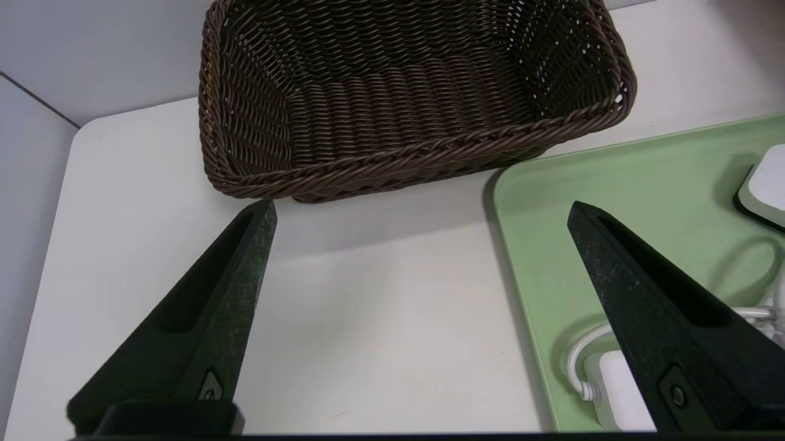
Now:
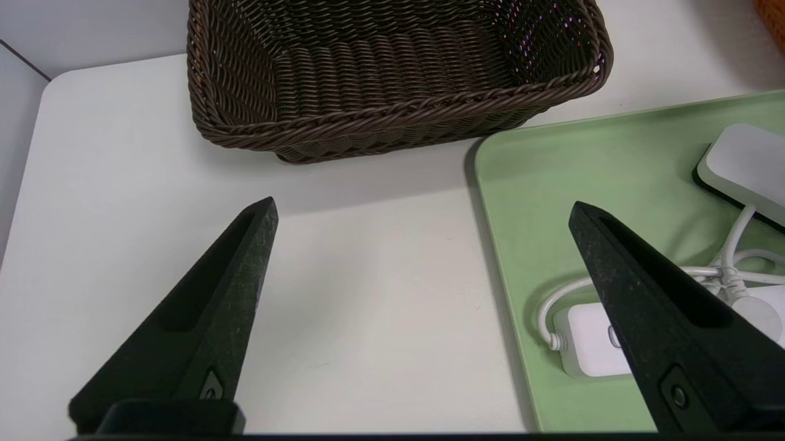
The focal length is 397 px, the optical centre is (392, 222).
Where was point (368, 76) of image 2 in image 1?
[382, 110]
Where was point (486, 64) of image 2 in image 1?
[502, 91]
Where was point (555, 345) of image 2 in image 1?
[587, 395]
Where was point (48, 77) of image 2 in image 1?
[77, 125]
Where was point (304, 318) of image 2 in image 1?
[322, 364]
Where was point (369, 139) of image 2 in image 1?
[383, 178]
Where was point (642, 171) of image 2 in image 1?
[675, 198]
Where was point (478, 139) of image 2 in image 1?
[497, 171]
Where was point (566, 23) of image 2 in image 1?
[584, 49]
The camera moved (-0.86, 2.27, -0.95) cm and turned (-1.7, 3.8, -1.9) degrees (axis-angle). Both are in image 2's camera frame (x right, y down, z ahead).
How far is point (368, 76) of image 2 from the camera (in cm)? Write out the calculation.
Same point in image 1: (382, 110)
Lens distortion: small
Without the rotation = (382, 110) rotated by (1.7, -3.8, 1.9) degrees = (359, 96)
Disparity in y = 96 - 76 = 20 px
Pixels from centre = 96 - 222 = -126 px
Depth = (focal length * move down - pixels from centre * move ahead) / disparity = (397 * 2.27 - (-126) * (-0.95)) / 20 = (901.19 - 119.7) / 20 = 781.49 / 20 = 39.1 cm
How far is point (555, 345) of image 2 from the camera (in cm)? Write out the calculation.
Same point in image 1: (587, 395)
Lens distortion: small
Without the rotation = (587, 395) rotated by (1.7, -3.8, 1.9) degrees = (548, 382)
Disparity in y = 382 - 345 = 37 px
Pixels from centre = 382 - 222 = 160 px
Depth = (focal length * move down - pixels from centre * move ahead) / disparity = (397 * 2.27 - 160 * (-0.95)) / 37 = (901.19 - (-152)) / 37 = 1053.19 / 37 = 28.5 cm
